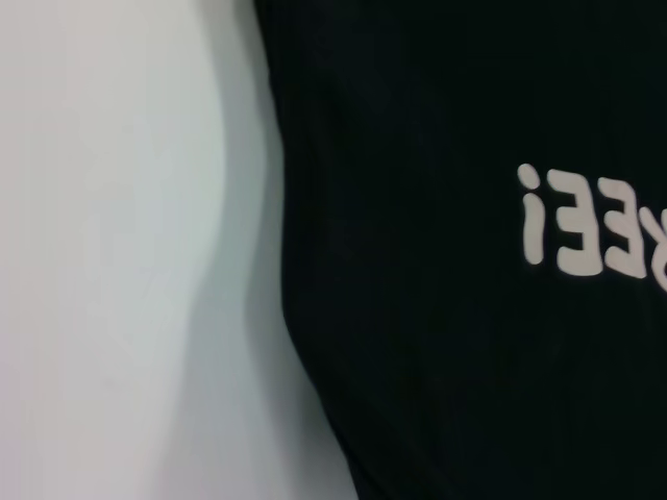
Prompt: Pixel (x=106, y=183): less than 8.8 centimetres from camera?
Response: nope

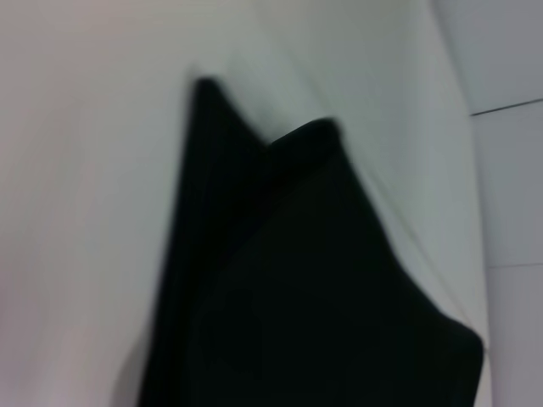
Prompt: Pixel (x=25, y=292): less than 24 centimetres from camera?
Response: yep

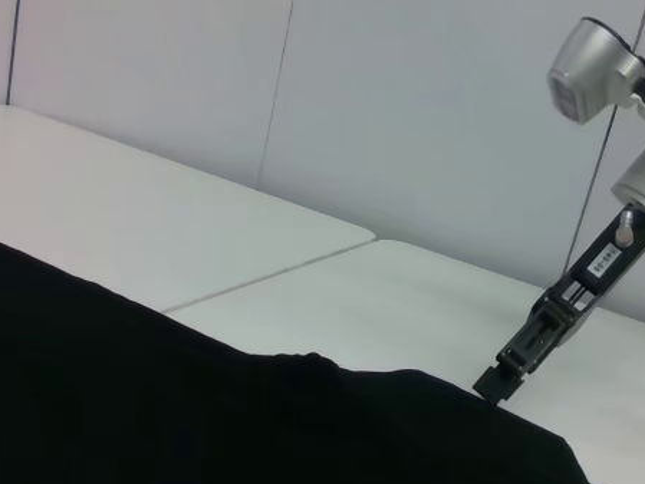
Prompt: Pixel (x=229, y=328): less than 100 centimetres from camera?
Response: yep

